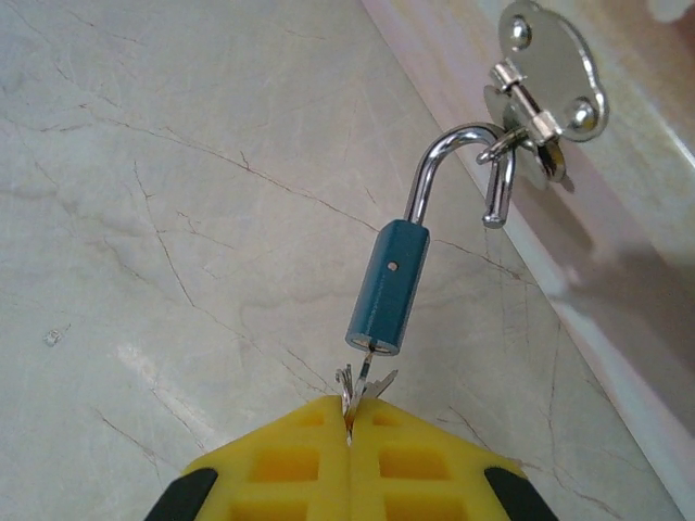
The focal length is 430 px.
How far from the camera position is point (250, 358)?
139 mm

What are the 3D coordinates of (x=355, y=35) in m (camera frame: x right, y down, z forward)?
(0.005, -0.081, 0.151)

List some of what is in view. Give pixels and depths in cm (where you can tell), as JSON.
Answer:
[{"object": "metal hasp", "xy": [548, 71]}, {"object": "thin silvery key", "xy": [367, 369]}, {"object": "padlock", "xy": [390, 284], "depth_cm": 8.1}]

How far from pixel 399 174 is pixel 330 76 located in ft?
0.145

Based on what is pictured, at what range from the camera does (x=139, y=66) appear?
0.541 feet

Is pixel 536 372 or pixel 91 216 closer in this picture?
pixel 536 372

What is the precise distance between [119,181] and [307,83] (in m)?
0.079

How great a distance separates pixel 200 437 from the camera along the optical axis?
13.8cm

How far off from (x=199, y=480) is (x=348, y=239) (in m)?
0.090

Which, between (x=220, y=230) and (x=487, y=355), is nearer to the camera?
(x=487, y=355)

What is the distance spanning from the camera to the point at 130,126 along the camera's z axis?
16.1 centimetres

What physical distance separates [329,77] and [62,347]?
0.444 ft

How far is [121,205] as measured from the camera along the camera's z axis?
0.156 metres

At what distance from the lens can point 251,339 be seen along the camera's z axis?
0.459 feet

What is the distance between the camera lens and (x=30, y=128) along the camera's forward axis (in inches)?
6.65

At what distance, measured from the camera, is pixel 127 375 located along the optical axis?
0.145 metres

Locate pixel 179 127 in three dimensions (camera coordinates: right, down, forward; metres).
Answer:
(-0.060, -0.050, 0.157)
